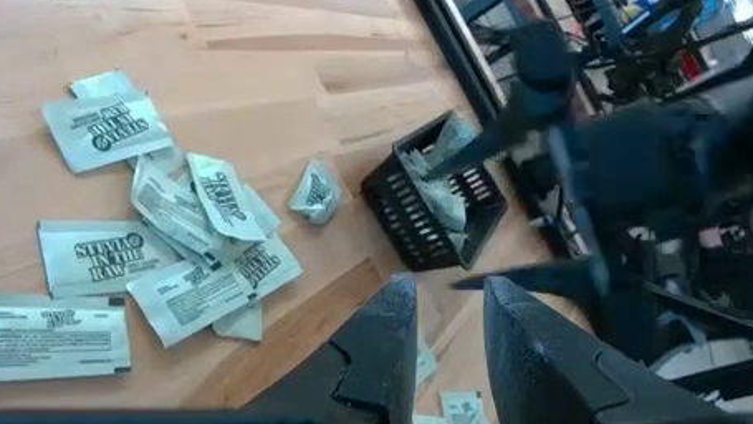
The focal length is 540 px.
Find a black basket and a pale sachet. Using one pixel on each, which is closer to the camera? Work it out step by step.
Black basket: at (416, 232), depth ~ 43.0 cm
Pale sachet: at (27, 337), depth ~ 20.8 cm
Compare the depths: 20.8 < 43.0
Answer: pale sachet
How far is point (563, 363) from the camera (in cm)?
7.3
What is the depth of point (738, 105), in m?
0.239
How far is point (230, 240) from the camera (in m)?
0.303
